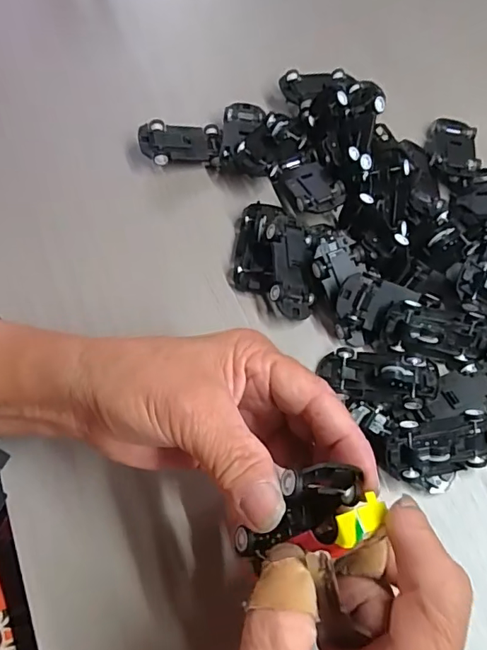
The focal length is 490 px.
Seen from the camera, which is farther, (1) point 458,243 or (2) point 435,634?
(1) point 458,243

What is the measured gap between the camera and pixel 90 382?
7.82 inches

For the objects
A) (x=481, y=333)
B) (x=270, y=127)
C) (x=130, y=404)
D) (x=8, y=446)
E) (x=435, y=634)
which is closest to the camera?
(x=435, y=634)

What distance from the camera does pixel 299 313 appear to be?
0.29m

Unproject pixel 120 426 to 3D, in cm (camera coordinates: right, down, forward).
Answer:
(-4.9, 4.1, 19.2)

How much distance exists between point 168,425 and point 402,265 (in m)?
0.18

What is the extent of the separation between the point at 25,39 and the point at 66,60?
0.172 feet

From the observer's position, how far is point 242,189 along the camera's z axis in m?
0.34

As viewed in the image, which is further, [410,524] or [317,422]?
[317,422]

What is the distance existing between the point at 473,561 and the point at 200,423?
17.8 centimetres

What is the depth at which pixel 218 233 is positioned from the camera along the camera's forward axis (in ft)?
1.07

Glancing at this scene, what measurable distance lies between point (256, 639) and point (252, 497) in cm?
4.4

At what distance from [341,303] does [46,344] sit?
16.0 centimetres

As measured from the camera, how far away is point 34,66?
41.1cm

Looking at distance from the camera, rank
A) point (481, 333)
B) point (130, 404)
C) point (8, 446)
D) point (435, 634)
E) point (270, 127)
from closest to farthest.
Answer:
point (435, 634), point (130, 404), point (8, 446), point (481, 333), point (270, 127)

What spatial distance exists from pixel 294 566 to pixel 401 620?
0.04 m

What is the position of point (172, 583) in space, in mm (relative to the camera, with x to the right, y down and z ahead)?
(-37, 133, 242)

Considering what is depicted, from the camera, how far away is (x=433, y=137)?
0.36 metres

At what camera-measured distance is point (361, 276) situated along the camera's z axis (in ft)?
0.92

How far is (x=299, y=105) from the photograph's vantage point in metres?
0.36

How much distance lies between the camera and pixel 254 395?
210 millimetres

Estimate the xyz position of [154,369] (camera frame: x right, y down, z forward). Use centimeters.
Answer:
(-3.6, 1.8, 19.3)

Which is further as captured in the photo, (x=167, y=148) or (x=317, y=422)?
(x=167, y=148)
